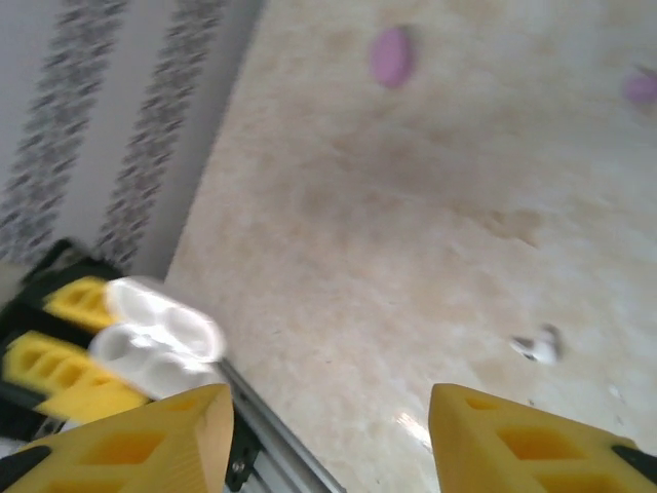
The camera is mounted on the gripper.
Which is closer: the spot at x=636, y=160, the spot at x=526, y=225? the spot at x=636, y=160
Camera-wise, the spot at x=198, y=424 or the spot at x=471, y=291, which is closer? the spot at x=198, y=424
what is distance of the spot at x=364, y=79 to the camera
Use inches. about 18.0 inches
